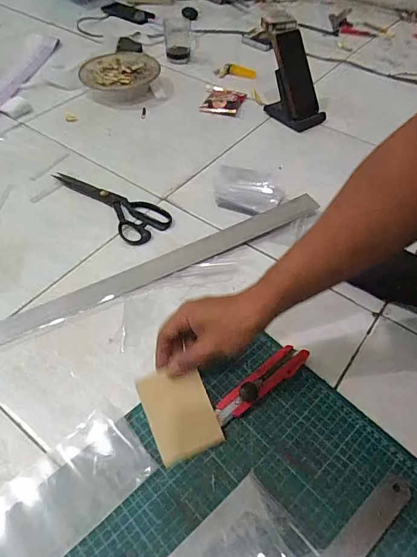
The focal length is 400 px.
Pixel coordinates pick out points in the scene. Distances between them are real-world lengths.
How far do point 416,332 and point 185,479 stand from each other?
1.159ft

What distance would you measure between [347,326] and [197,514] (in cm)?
30.1

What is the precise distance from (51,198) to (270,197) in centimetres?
37.6

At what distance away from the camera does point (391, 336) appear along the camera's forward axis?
540mm

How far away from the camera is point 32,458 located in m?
0.433

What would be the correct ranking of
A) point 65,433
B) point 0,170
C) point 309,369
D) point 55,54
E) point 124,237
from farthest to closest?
point 55,54 → point 0,170 → point 124,237 → point 309,369 → point 65,433

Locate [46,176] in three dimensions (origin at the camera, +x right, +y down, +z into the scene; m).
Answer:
(-0.289, -0.182, 0.720)

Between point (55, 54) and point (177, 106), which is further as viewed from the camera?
point (55, 54)

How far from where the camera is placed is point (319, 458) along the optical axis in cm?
43.8

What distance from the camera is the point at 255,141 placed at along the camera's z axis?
835 millimetres

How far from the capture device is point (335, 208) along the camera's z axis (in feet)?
1.304

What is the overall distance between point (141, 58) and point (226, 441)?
864 millimetres

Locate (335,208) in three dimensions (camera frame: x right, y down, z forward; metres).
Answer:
(0.125, -0.069, 0.398)

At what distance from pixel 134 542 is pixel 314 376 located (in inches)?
10.38

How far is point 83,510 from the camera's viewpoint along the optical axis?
0.401 meters

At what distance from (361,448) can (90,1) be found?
58.82 inches

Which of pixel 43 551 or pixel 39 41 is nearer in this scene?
pixel 43 551

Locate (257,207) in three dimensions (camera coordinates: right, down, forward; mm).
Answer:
(82, -119, 682)

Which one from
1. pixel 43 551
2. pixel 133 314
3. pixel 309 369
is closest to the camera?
pixel 43 551

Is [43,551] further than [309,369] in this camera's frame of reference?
No

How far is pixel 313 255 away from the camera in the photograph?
1.345 feet

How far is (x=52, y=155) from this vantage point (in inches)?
29.97

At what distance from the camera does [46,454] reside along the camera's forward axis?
0.437 m
